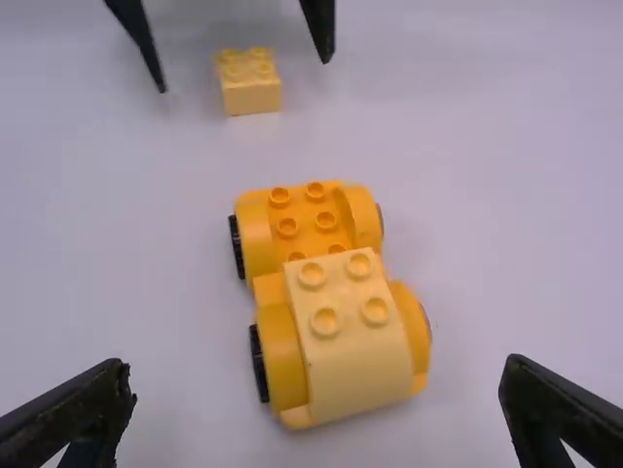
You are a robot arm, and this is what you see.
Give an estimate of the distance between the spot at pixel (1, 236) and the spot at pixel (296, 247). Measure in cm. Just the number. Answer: 13.1
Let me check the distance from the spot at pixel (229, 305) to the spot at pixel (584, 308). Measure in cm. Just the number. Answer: 16.0
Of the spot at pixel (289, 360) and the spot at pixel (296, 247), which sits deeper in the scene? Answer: spot at pixel (296, 247)
